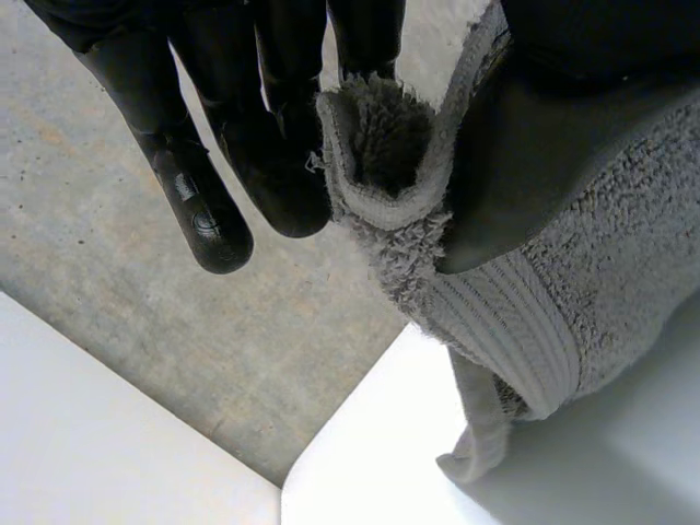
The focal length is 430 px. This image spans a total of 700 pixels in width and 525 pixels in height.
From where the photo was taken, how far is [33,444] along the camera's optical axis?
0.430 meters

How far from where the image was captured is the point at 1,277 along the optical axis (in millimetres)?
611

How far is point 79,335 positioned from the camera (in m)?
0.633

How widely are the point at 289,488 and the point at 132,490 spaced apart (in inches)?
9.91

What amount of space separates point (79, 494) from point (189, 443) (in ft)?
0.684

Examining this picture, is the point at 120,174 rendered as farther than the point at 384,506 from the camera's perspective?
Yes

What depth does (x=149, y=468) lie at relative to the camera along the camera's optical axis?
0.511 metres

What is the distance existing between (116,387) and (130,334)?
0.080 meters

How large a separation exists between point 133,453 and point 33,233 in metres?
0.350

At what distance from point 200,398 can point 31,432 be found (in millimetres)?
252

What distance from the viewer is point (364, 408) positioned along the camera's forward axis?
0.623 m

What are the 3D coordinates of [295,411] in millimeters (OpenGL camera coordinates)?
(-90, -237, -697)

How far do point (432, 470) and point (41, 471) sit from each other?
375 mm

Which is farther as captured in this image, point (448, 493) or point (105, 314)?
point (105, 314)

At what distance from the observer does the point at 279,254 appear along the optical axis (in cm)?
67.2

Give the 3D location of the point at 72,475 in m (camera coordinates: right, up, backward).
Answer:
(-0.280, -0.211, -0.428)

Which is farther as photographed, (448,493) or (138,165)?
(138,165)

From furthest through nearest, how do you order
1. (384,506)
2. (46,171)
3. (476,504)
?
1. (46,171)
2. (384,506)
3. (476,504)

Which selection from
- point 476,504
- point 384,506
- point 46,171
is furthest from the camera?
point 46,171

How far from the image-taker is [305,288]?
0.683m

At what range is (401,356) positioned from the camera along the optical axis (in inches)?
25.15

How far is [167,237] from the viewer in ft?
2.110

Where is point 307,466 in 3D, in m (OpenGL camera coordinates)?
(-0.065, -0.303, -0.645)
